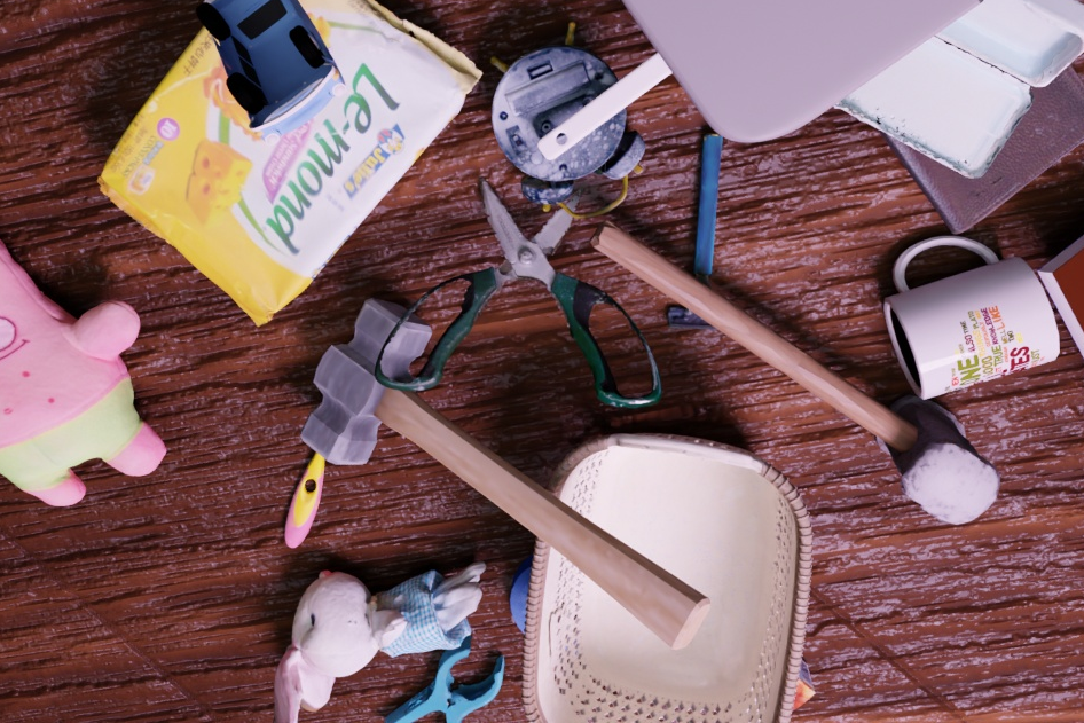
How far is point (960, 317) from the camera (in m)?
0.692
